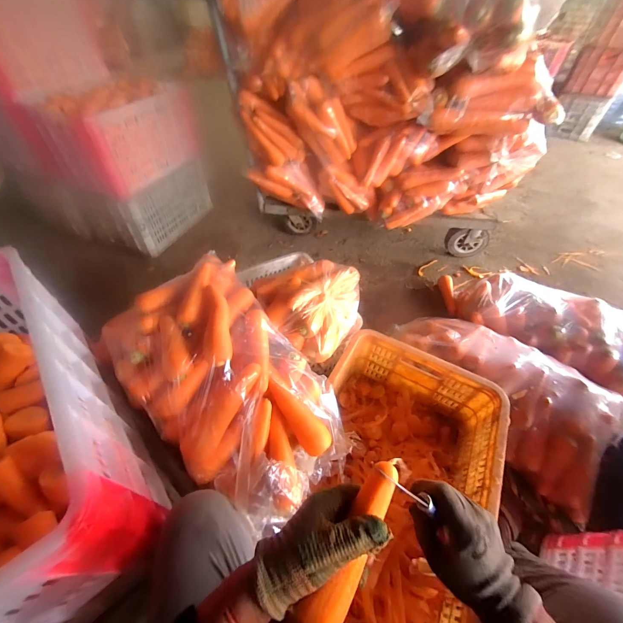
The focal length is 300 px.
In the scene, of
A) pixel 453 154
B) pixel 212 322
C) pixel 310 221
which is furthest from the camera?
pixel 310 221

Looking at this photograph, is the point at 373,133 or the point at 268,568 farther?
the point at 373,133

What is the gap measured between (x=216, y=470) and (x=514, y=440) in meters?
0.751

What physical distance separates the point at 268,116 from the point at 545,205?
165.7 cm

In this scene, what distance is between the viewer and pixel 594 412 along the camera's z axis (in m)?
0.765

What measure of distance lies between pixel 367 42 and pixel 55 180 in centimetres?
131.1

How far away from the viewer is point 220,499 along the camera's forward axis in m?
0.418

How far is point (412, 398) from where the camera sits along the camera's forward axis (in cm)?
82.4

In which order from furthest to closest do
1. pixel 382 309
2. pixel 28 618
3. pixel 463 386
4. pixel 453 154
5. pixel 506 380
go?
pixel 382 309 → pixel 453 154 → pixel 506 380 → pixel 463 386 → pixel 28 618

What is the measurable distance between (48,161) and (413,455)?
1.672 metres

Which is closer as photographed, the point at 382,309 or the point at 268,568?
the point at 268,568

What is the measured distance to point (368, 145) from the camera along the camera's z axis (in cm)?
106.4

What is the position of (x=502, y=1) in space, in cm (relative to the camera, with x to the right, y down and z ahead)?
(43.5, -70.7, 67.4)

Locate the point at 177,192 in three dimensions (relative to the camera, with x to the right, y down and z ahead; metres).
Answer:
(-0.637, -0.568, 1.385)

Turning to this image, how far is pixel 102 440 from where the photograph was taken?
0.402 meters

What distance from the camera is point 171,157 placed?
129.0cm

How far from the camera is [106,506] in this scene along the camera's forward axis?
0.983ft

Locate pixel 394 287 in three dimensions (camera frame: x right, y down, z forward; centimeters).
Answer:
(35.8, -10.5, 129.9)

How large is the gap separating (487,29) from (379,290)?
83.6 centimetres

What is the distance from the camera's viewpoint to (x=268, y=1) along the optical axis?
0.786 m

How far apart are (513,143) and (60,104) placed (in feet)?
5.121

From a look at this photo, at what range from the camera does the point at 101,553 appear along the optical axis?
1.069ft

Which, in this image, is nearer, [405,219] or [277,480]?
[277,480]
